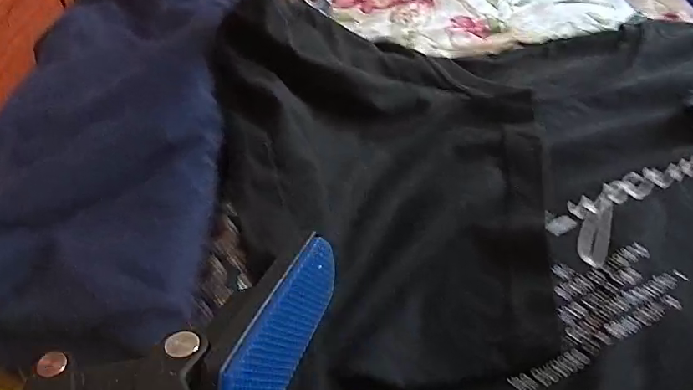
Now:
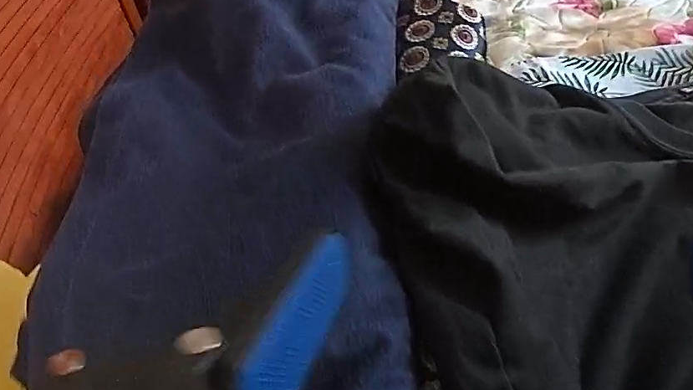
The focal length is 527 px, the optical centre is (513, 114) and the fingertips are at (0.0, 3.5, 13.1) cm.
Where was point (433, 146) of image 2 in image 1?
[251, 23]
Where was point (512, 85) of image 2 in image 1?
[340, 30]
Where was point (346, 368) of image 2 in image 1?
[174, 147]
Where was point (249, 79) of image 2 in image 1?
[157, 5]
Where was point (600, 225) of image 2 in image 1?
[392, 129]
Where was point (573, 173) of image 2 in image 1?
[365, 77]
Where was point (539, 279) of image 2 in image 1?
[330, 151]
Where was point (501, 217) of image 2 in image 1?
[304, 94]
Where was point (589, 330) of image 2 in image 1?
[367, 198]
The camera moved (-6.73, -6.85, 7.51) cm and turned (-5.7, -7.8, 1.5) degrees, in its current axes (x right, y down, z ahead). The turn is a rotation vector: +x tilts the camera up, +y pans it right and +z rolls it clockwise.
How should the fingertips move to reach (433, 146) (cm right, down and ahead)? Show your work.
In image 1: (251, 23)
Lens distortion: large, but it mostly cancels out here
Corrected for the turn = (251, 23) rotated by (5.7, 7.8, -1.5) degrees = (328, -20)
Shift in y = -20 − 146 = -166 px
Pixels from centre = -20 − 114 = -134 px
Depth = (focal length × move down − pixels from centre × move ahead) ÷ shift = (527 × (-6.85) − (-134) × 7.51) ÷ (-166) = (-3609.95 − (-1006.34)) ÷ (-166) = -2603.61 ÷ (-166) = 15.7 cm
Right of the camera = (x − centre x) × depth ÷ focal length = (433 − 513) × 15.7 ÷ 527 = -2.4 cm
Down from the camera = (y − centre y) × depth ÷ focal length = (146 − 114) × 15.7 ÷ 527 = 1.0 cm
From the fingertips = (right, down, depth) − fingertips = (-2.4, 1.0, 15.7) − (0.0, 3.5, 13.1) = (-2.4, -2.5, 2.6) cm
Between the fingers? no
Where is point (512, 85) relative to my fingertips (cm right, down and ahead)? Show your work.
In image 1: (340, 30)
Lens distortion: too large to triangulate
Estimated depth ≈ 24.4 cm
Right of the camera = (x − centre x) × depth ÷ focal length = (512 − 513) × 24.4 ÷ 527 = 0.0 cm
Down from the camera = (y − centre y) × depth ÷ focal length = (85 − 114) × 24.4 ÷ 527 = -1.3 cm
From the fingertips = (right, down, depth) − fingertips = (0.0, -1.3, 24.4) − (0.0, 3.5, 13.1) = (0.0, -4.8, 11.3) cm
Between the fingers? no
